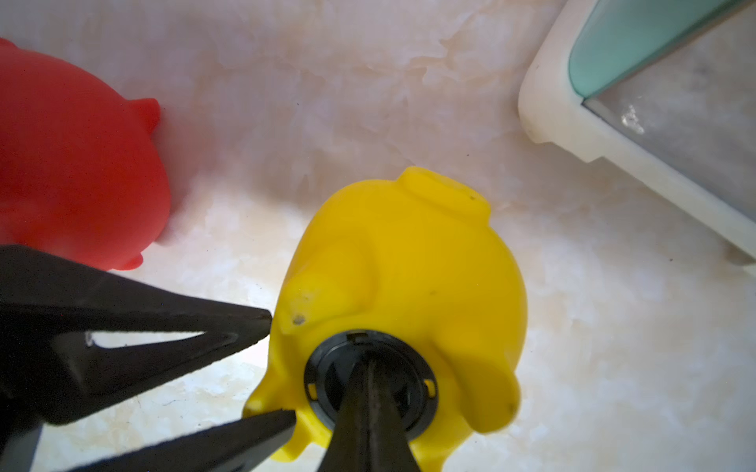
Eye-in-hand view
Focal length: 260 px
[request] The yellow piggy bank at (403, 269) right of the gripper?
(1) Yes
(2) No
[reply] 1
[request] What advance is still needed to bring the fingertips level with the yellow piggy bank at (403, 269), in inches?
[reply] 0.2 inches.
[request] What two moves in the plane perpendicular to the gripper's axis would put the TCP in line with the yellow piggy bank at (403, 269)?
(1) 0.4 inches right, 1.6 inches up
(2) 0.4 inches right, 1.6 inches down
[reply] 1
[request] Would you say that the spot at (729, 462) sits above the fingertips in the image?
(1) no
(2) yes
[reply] 1
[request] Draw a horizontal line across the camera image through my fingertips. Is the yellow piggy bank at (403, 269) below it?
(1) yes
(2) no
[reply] 2
